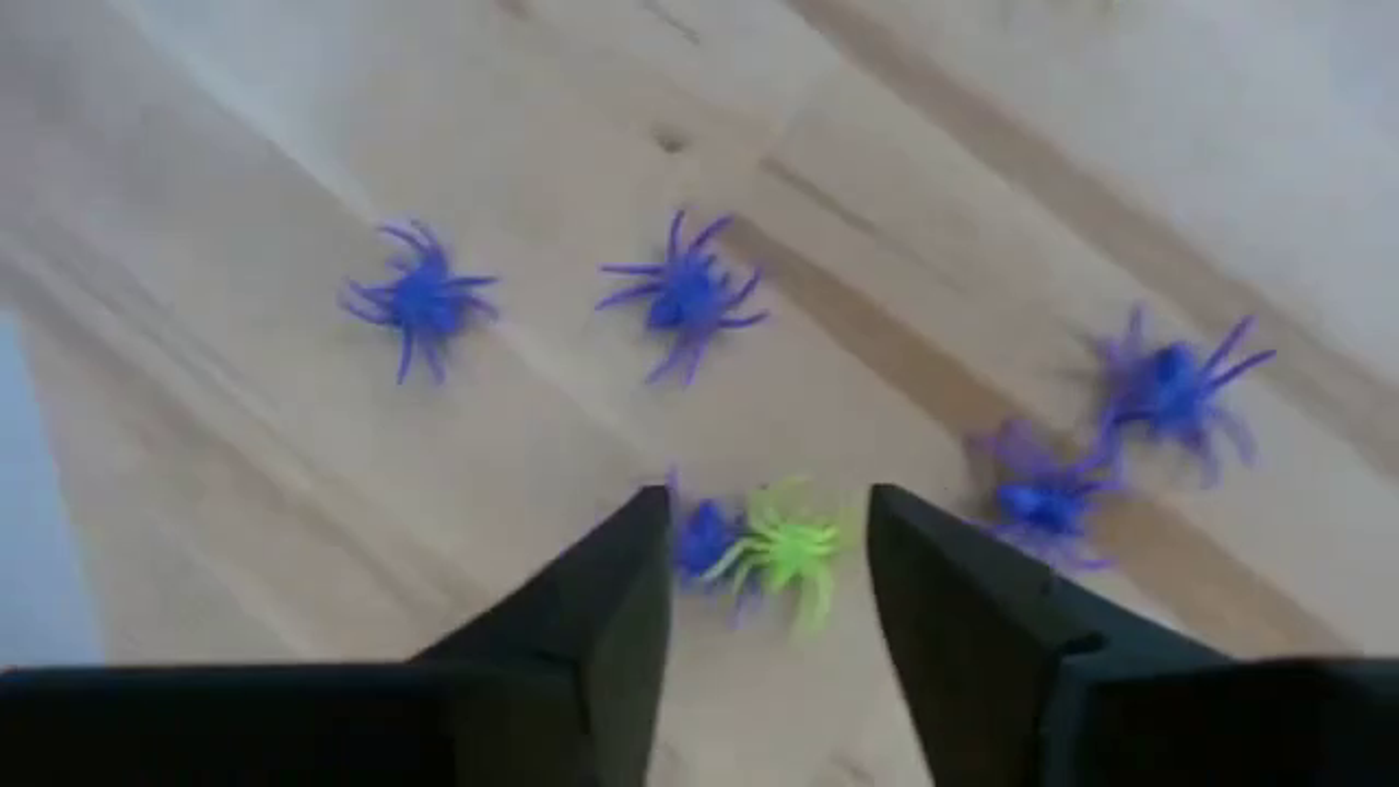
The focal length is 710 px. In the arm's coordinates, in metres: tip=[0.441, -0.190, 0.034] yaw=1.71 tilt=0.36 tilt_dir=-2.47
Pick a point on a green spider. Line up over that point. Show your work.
Green spider: pixel (790, 545)
Spot straight below the gripper: (798, 476)
Offset right in the picture ≈ -0.002 m
Offset up in the picture ≈ -0.015 m
Picture right, in the arm's axes = (cos(yaw), sin(yaw)) = (cos(1.71), sin(1.71)) = (-0.139, 0.990)
Picture up, in the arm's axes = (-sin(yaw), cos(yaw)) = (-0.990, -0.139)
Move = offset right · picture right + offset up · picture up = -0.002 · (-0.139, 0.990) + (-0.015) · (-0.990, -0.139) = (0.015, 0.000) m
Target = tip + move = (0.441, -0.190) + (0.015, 0.000) = (0.456, -0.190) m
Length of the move = √(0.015² + 0.000²) = 0.015 m
Lined up to begin with (within 0.02 m)? 0.015 < 0.02, so yes
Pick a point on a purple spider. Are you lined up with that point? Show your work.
Purple spider: pixel (425, 302)
Spot straight below the gripper: (798, 476)
Offset right in the picture ≈ -0.080 m
Offset up in the picture ≈ 0.035 m
Picture right, in the arm's axes = (cos(yaw), sin(yaw)) = (cos(1.71), sin(1.71)) = (-0.139, 0.990)
Picture up, in the arm's axes = (-sin(yaw), cos(yaw)) = (-0.990, -0.139)
Move = offset right · picture right + offset up · picture up = -0.080 · (-0.139, 0.990) + 0.035 · (-0.990, -0.139) = (-0.024, -0.084) m
Target = tip + move = (0.441, -0.190) + (-0.024, -0.084) = (0.417, -0.274) m
Length of the move = √((-0.024)² + (-0.084)²) = 0.087 m
Lined up (within 0.02 m)? 0.087 ≥ 0.02, so no
